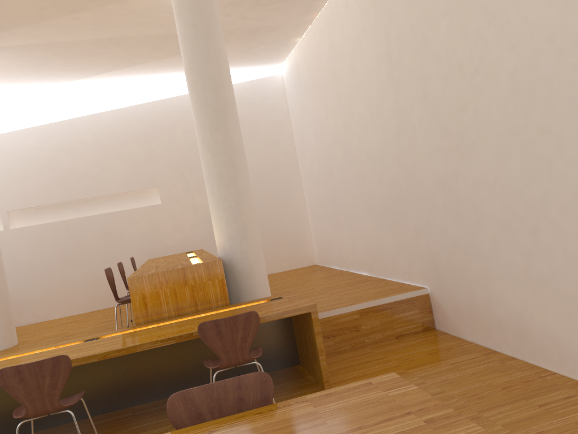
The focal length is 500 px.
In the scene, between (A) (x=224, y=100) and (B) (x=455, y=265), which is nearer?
(B) (x=455, y=265)

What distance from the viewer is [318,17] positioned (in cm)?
602

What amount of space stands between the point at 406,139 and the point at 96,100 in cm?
514

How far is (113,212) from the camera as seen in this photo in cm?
743

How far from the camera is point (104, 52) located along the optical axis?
610cm

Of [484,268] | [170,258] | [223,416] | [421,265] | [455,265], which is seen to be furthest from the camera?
[170,258]

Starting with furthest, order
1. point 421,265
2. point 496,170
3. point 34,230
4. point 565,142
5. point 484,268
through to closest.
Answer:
point 34,230, point 421,265, point 484,268, point 496,170, point 565,142

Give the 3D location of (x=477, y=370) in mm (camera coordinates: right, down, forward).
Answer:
(1259, 1022, 3338)

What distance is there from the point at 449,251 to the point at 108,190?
5.26 metres

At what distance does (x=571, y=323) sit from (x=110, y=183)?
6.34 metres

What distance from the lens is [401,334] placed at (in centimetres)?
443

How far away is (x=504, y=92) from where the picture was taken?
10.1ft

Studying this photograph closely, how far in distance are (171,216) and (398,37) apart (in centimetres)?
459

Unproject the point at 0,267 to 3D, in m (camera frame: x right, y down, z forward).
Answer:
(-3.16, 0.55, 5.48)

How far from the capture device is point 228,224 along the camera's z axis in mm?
4591

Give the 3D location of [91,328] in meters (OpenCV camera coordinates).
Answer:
(-2.27, 1.28, 5.76)

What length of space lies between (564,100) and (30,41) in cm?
529

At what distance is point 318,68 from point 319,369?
4.06 meters

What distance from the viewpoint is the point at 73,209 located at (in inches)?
296

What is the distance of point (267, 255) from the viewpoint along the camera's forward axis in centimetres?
791

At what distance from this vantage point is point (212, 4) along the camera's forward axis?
15.3ft

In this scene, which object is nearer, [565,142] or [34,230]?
[565,142]

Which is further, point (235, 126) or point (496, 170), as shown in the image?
point (235, 126)
